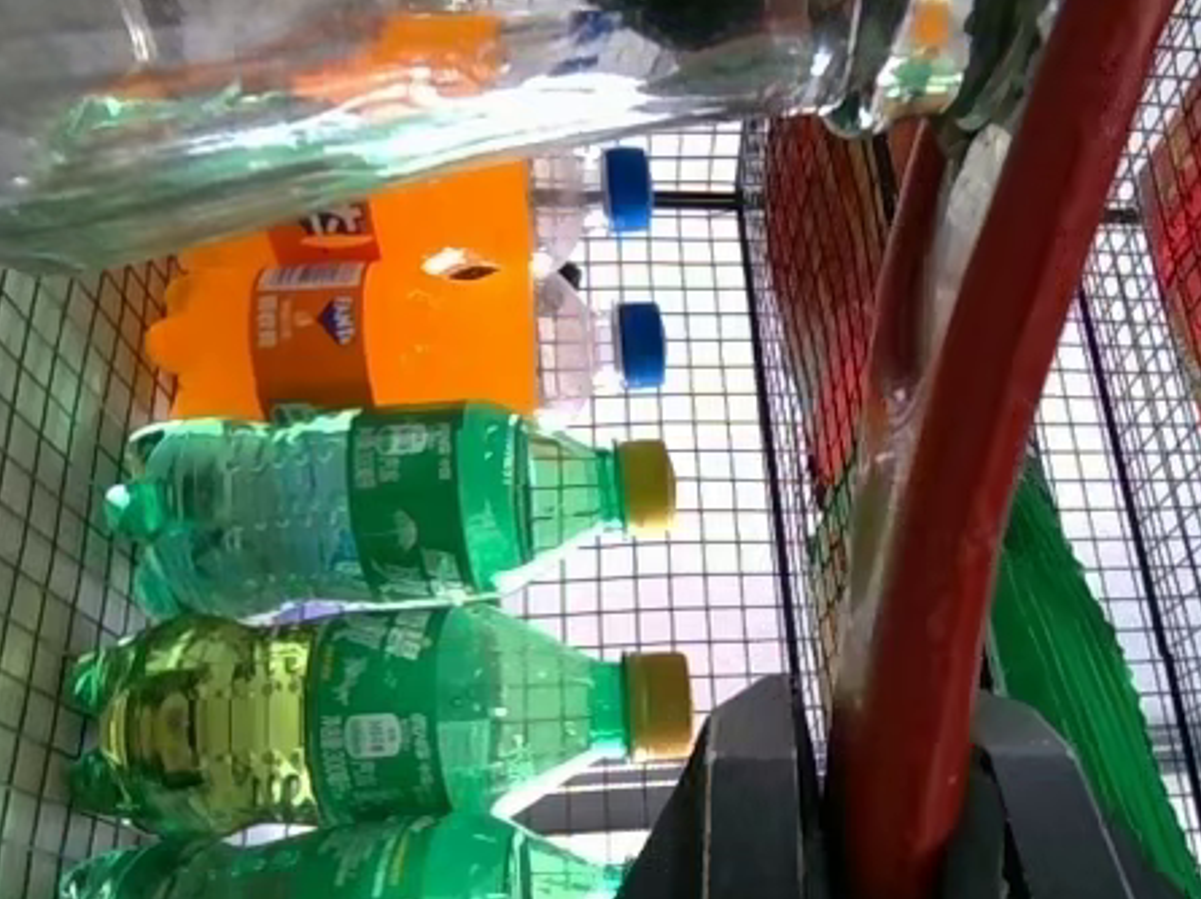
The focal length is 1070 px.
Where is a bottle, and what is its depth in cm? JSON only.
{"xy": [351, 720], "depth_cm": 27.0}
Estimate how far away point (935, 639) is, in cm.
6.7
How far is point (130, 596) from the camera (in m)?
0.306
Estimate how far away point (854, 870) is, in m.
0.070
